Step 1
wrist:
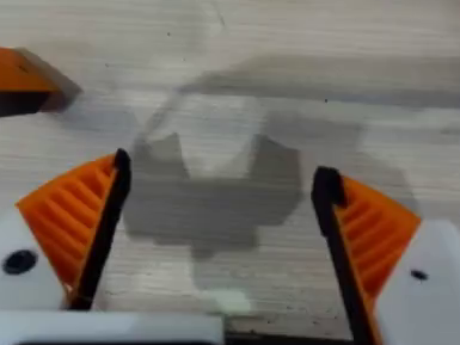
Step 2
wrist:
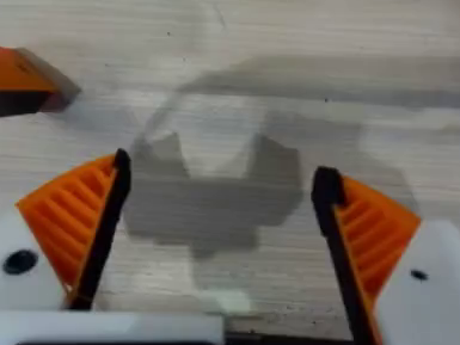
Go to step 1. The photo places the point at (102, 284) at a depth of 287 millimeters.
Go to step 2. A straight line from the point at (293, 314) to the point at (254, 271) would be 38 millimeters long.
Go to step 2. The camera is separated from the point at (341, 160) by 272 millimeters.
